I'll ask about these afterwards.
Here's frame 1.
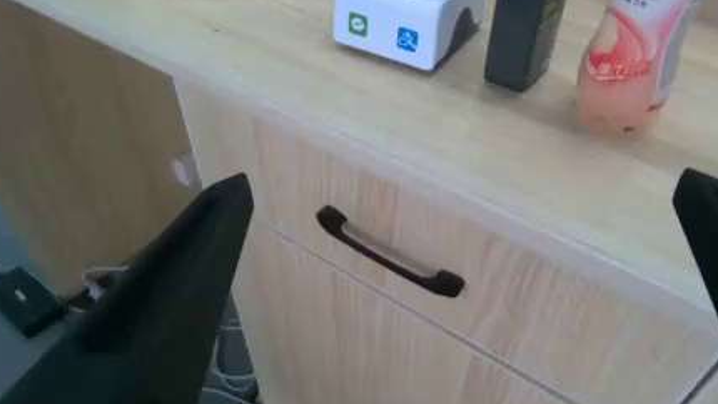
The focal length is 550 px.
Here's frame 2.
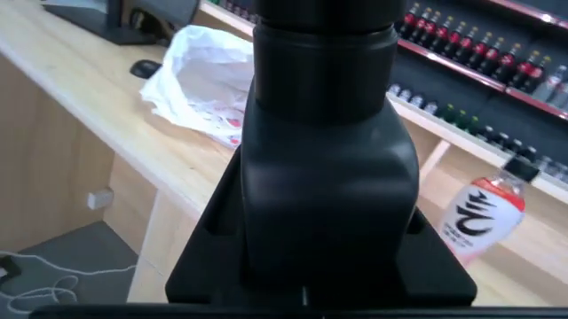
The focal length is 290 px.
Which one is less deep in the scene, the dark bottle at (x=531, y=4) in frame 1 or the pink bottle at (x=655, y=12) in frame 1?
pink bottle
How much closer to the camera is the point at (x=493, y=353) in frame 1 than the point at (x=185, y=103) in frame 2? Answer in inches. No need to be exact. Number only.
6
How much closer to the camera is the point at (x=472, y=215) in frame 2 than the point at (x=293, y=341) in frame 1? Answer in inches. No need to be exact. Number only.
14
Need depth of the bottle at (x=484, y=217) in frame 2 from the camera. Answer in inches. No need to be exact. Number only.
12
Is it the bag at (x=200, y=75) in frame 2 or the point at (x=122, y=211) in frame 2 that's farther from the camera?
point at (x=122, y=211) in frame 2
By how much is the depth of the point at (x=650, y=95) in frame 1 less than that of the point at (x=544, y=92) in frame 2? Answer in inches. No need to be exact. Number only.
51
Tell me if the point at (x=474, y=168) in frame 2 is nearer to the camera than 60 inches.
yes
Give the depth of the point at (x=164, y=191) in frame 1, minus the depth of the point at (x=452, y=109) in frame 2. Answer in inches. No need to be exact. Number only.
-12
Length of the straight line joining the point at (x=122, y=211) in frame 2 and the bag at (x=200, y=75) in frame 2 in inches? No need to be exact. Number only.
40
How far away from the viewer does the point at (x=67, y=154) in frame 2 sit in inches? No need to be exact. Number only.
43
